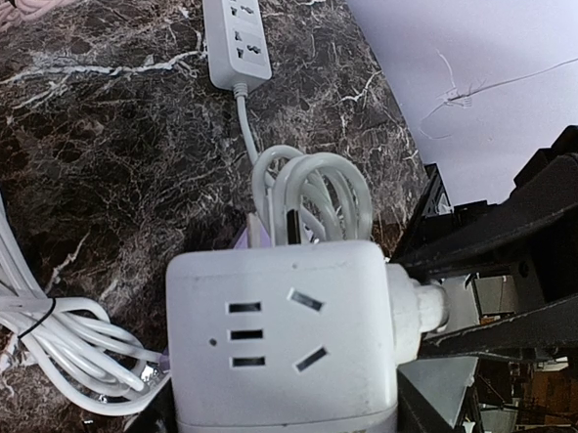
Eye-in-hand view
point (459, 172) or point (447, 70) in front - Point (447, 70).
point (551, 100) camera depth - 48 cm.
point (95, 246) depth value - 19 cm.
